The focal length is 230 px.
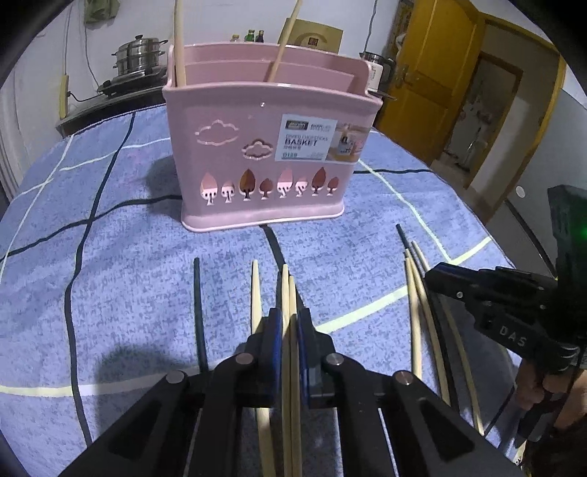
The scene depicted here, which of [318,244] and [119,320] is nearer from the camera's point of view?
[119,320]

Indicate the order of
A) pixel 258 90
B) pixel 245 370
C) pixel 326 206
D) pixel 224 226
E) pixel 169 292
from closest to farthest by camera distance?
1. pixel 245 370
2. pixel 258 90
3. pixel 169 292
4. pixel 224 226
5. pixel 326 206

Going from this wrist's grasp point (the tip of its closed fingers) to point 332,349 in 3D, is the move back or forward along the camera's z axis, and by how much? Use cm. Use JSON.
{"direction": "back", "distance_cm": 4.4}

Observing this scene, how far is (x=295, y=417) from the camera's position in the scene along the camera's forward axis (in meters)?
0.097

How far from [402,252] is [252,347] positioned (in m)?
0.157

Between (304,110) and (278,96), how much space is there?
0.76 inches

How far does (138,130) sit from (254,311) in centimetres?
36.6

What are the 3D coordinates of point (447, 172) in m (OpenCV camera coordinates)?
(2.158, -1.167, 2.404)

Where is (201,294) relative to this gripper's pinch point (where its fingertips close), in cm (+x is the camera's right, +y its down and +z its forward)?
(-5.7, -1.1, 0.3)

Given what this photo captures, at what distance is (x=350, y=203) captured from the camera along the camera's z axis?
8.48 inches

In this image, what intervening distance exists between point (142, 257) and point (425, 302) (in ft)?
0.724

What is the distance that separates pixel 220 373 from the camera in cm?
6.9

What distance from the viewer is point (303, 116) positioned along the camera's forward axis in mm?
120

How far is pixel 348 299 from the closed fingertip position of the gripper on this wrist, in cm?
4.5

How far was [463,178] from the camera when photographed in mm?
2488

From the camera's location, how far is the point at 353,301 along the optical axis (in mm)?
149

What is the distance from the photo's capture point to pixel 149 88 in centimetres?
62.0

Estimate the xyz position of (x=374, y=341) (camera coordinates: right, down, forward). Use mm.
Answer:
(54, 55, 132)

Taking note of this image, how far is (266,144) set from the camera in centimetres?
13.1

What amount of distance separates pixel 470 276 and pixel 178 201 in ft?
0.832

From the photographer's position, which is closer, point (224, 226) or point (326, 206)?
point (224, 226)

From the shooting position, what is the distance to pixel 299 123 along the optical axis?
0.123 meters

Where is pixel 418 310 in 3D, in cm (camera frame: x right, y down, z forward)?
(9.8, 4.1, 15.2)

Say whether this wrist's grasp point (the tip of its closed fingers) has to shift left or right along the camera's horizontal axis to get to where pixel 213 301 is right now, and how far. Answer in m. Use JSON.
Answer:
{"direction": "left", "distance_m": 0.048}

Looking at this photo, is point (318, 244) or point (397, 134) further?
point (397, 134)

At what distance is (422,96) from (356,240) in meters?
1.656

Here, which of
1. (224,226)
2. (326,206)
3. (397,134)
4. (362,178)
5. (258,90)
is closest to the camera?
(258,90)
